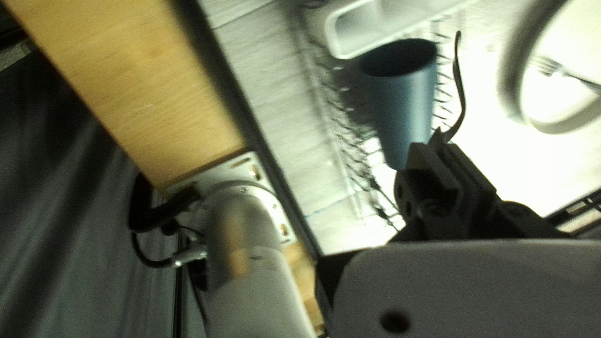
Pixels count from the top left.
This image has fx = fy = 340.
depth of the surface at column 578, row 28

Roughly 44.8 centimeters from the viewpoint.

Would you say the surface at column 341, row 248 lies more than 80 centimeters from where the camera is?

Nope

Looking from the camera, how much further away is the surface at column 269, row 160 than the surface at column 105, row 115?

I'd say 7.8 centimeters.

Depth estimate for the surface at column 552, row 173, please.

Roughly 60.5 centimeters from the viewpoint.

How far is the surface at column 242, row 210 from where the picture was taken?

It's about 43.3 centimeters away.

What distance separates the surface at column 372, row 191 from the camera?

Close to 51.1 centimeters.

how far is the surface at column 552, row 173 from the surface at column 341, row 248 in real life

40.7 centimeters or so.

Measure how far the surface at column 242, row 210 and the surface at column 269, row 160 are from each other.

7.3 centimeters

